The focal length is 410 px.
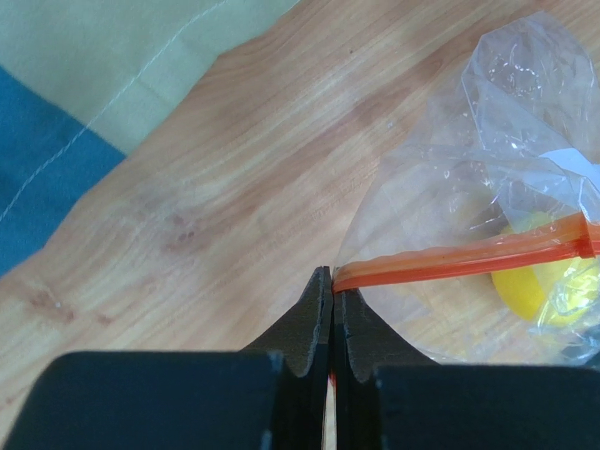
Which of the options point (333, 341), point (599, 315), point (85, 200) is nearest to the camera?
point (333, 341)

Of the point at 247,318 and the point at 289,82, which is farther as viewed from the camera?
the point at 247,318

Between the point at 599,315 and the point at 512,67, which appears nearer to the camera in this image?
the point at 512,67

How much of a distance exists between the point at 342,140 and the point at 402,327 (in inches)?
5.75

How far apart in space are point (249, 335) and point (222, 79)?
0.541 ft

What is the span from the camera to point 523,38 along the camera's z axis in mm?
258

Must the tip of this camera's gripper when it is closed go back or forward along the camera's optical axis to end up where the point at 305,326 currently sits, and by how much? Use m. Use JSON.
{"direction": "back", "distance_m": 0.057}

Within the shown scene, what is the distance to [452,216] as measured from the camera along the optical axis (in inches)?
10.27

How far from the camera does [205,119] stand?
24.2 cm

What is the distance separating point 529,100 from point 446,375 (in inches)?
11.47

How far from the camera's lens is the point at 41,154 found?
6.67 inches

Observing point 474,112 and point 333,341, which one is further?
point 474,112

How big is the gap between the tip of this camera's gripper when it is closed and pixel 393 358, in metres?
0.074

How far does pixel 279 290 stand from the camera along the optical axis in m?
0.276

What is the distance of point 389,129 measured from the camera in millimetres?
260

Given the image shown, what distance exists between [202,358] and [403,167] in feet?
0.819

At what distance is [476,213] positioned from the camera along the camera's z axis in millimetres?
256

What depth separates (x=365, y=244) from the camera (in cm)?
27.3

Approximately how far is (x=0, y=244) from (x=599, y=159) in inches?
14.51

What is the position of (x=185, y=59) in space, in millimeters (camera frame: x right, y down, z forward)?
(-49, -71, 178)

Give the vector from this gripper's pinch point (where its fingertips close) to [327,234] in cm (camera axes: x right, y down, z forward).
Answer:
(0.6, -1.4, 12.2)

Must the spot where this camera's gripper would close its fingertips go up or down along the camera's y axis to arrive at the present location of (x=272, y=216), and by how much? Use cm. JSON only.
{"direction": "up", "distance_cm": 2.6}

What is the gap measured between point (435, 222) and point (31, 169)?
0.220 meters

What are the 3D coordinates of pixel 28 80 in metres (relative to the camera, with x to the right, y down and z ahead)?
(-0.092, -0.049, 0.146)

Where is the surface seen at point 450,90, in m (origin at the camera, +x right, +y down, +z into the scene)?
(0.099, -0.088, 0.260)

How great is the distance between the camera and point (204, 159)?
9.75 inches

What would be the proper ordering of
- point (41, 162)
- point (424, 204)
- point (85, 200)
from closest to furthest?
point (41, 162) < point (85, 200) < point (424, 204)
